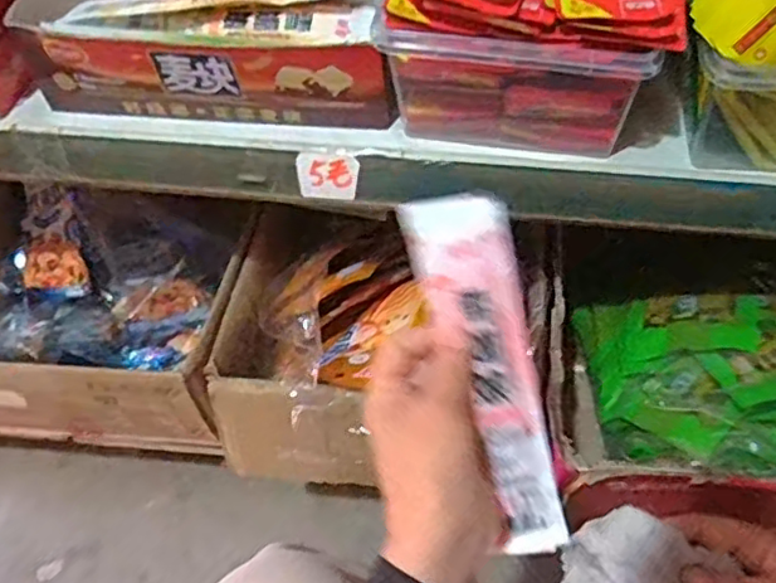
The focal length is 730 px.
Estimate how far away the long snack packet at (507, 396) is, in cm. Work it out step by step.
Opposite edges: (446, 196), (549, 552)
True size ≈ 20.2 cm
Size in the image = √((549 − 446)² + (552 − 196)²) = 371 px
Distance = focal length × true size ÷ size in the image = 730 × 20.2 ÷ 371 = 39.7 cm
